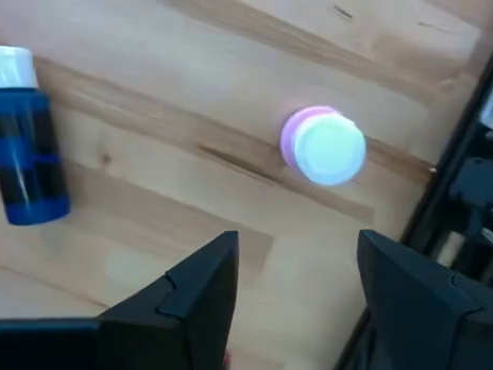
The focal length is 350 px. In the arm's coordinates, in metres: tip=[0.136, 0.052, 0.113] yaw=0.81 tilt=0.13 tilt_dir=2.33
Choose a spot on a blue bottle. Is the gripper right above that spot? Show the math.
Blue bottle: pixel (20, 149)
Where the gripper would land: (288, 172)
Error right in the image ≈ -0.151 m
Error up in the image ≈ 0.019 m
Image right, in the arm's axes = (cos(yaw), sin(yaw)) = (cos(0.81), sin(0.81)) = (0.689, 0.724)
Image up, in the arm's axes = (-sin(yaw), cos(yaw)) = (-0.724, 0.689)
Move = error right × image right + error up × image up = -0.151 × (0.689, 0.724) + 0.019 × (-0.724, 0.689) = (-0.118, -0.096) m
New position = tip + move = (0.136, 0.052) + (-0.118, -0.096) = (0.018, -0.044) m
Length of the move = √((-0.118)² + (-0.096)²) = 0.152 m
Lined up (within 0.02 m)? 0.152 ≥ 0.02, so no
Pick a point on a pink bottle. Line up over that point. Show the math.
Pink bottle: pixel (324, 146)
Where the gripper would land: (288, 172)
Error right in the image ≈ 0.008 m
Error up in the image ≈ 0.028 m
Image right, in the arm's axes = (cos(yaw), sin(yaw)) = (cos(0.81), sin(0.81)) = (0.689, 0.724)
Image up, in the arm's axes = (-sin(yaw), cos(yaw)) = (-0.724, 0.689)
Move = error right × image right + error up × image up = 0.008 × (0.689, 0.724) + 0.028 × (-0.724, 0.689) = (-0.015, 0.025) m
New position = tip + move = (0.136, 0.052) + (-0.015, 0.025) = (0.121, 0.077) m
Length of the move = √((-0.015)² + 0.025²) = 0.029 m
Already lined up (within 0.02 m)? 0.029 ≥ 0.02, so no
